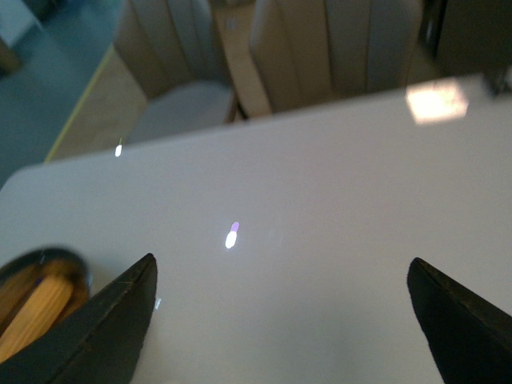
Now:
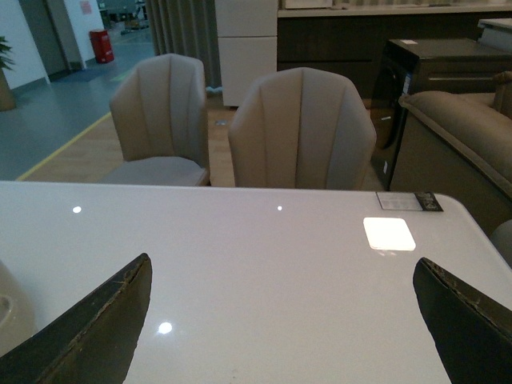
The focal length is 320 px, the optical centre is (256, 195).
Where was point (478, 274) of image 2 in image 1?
out of view
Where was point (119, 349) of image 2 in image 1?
on the gripper
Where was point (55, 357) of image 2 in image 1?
on the gripper
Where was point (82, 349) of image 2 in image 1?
on the gripper
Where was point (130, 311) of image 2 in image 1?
on the gripper
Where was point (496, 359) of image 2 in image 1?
on the gripper
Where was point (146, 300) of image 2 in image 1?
on the gripper
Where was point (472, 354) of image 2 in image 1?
on the gripper
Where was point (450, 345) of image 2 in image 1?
on the gripper
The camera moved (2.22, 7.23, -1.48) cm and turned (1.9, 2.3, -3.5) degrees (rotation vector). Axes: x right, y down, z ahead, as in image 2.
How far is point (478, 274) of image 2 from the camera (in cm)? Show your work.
Match in image 1: out of view, so can't triangulate
Depth ≈ 57.5 cm
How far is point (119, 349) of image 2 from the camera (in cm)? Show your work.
Match in image 1: it moves with the camera, so can't triangulate
Depth ≈ 8.0 cm
